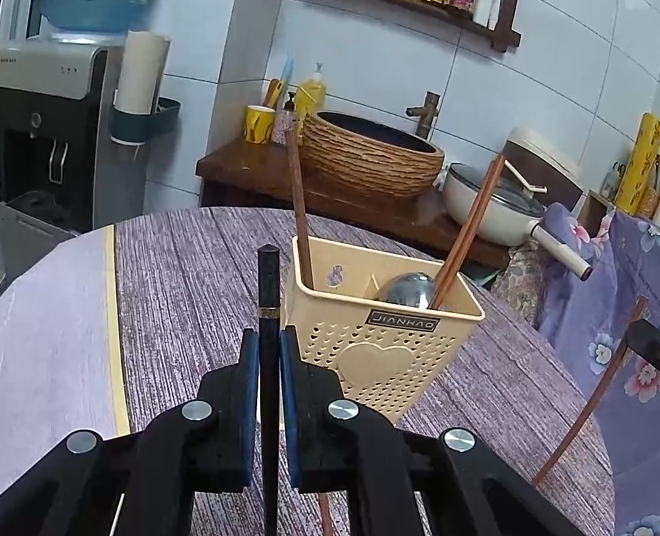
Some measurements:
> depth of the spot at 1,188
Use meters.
0.638 m
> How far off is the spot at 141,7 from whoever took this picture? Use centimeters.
59.7 cm
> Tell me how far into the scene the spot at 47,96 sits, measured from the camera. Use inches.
20.7 in
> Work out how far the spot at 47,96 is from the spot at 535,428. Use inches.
38.5 in
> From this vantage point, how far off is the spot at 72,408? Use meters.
0.237 m
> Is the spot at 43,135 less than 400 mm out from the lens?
no
